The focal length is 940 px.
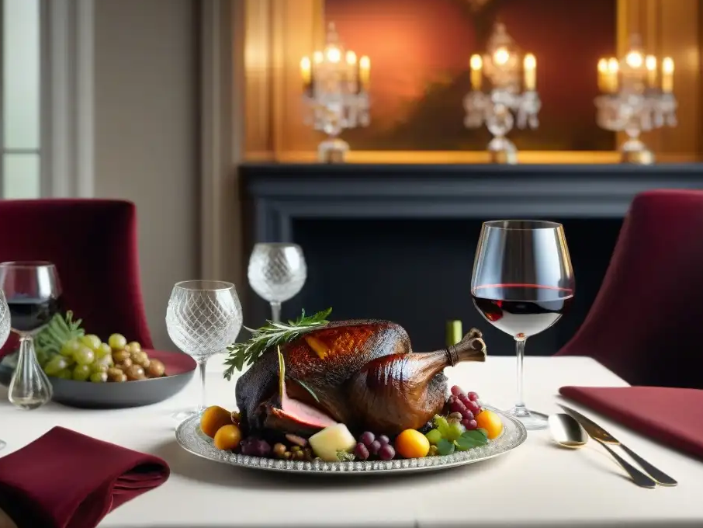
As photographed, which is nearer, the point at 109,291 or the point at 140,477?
the point at 140,477

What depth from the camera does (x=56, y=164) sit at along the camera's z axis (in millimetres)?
3473

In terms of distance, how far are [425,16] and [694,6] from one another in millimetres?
1058

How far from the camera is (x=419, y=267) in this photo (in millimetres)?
3743

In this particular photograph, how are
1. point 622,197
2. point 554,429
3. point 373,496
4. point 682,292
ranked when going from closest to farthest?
1. point 373,496
2. point 554,429
3. point 682,292
4. point 622,197

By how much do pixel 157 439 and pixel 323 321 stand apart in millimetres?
222

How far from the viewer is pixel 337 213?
11.3 ft

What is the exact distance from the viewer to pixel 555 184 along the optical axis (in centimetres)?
343

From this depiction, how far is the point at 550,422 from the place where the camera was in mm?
1042

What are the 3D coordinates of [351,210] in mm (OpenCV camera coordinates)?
(1, -197, 3443)

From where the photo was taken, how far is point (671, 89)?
3.65 metres

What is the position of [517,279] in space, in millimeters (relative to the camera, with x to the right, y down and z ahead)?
(184, 17, 1039)

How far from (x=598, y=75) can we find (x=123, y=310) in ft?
7.78

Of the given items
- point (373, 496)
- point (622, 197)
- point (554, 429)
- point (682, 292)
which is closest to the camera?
point (373, 496)

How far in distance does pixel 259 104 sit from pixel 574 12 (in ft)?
4.25

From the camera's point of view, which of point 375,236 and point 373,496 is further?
point 375,236

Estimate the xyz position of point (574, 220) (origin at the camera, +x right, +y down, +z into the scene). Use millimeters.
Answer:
(875, -169, 3690)

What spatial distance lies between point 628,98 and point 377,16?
1.02 meters

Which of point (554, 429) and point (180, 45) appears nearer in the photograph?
point (554, 429)

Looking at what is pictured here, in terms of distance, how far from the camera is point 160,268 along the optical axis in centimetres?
359

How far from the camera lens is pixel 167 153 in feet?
11.6

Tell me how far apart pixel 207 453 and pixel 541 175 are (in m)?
2.69

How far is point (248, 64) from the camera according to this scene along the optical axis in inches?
139
